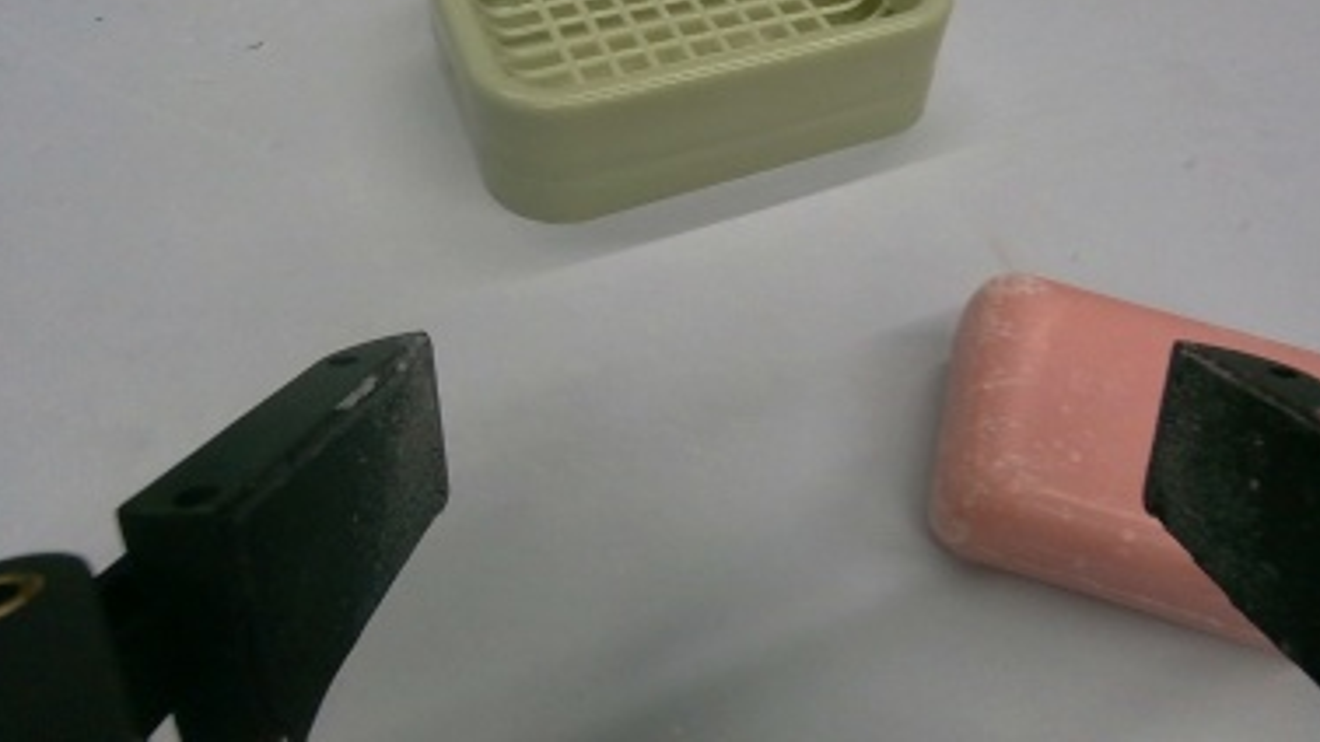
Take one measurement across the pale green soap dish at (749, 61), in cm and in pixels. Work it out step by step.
True size ≈ 11.5 cm
Endpoints: (449, 61), (933, 61)
Apparent size = 933 − 449 = 484 px
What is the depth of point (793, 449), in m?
0.152
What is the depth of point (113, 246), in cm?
16.8
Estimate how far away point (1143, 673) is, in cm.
13.3
